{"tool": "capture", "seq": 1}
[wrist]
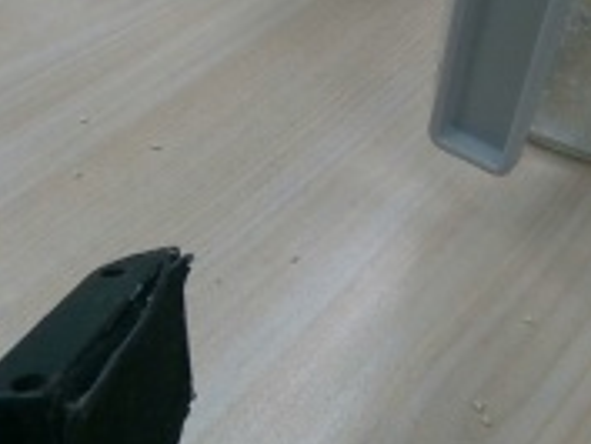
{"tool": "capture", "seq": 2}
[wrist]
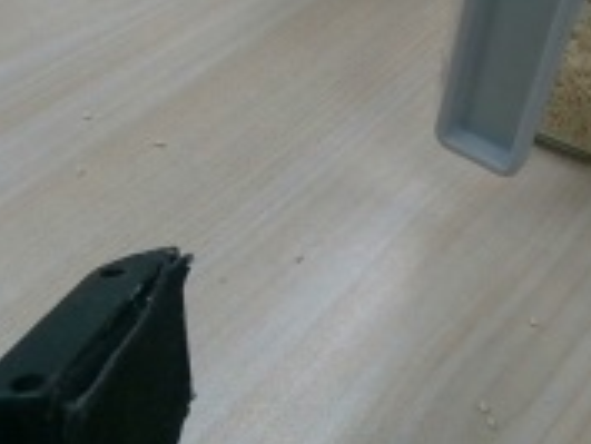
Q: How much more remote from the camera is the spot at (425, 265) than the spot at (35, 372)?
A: 103 mm.
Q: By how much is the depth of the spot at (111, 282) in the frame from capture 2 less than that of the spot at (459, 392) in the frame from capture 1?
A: 64 mm.
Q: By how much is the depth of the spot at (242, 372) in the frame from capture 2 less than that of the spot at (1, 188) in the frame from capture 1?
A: 36 mm.
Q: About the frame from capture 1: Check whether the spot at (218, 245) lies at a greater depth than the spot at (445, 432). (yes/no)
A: Yes.
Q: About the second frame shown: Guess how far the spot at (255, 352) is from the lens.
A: 159 mm.
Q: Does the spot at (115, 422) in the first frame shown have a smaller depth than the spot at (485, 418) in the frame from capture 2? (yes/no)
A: Yes.
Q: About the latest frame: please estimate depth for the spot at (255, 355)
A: 158 mm.
